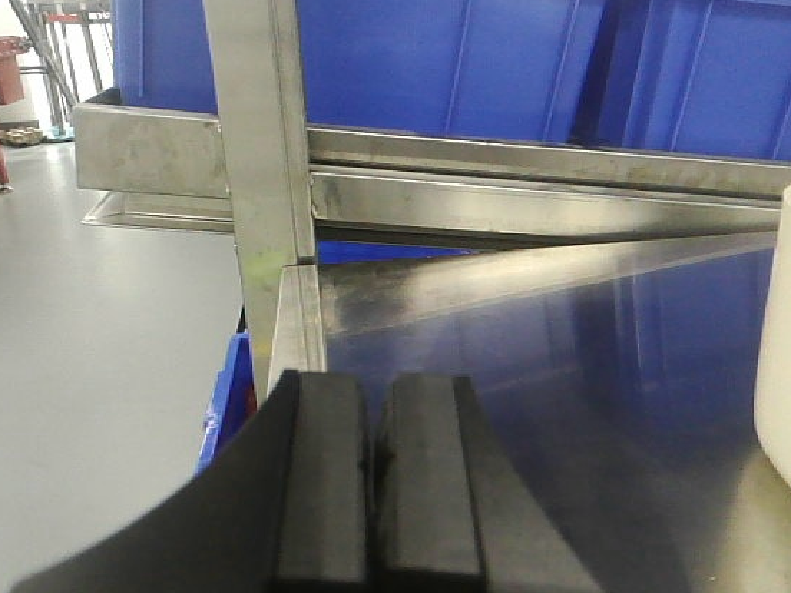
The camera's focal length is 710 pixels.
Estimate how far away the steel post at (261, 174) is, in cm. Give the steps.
Physical size ≈ 6.2 cm
Edges: (227, 179), (308, 168)
Size in pixels = √((308 - 227)² + (179 - 168)²) = 82 px
Distance from the camera = focal length · physical size / size in pixels = 710 · 6.2 / 82 = 53.7 cm
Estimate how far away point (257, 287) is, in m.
0.57
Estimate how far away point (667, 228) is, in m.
0.59
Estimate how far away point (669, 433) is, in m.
0.33
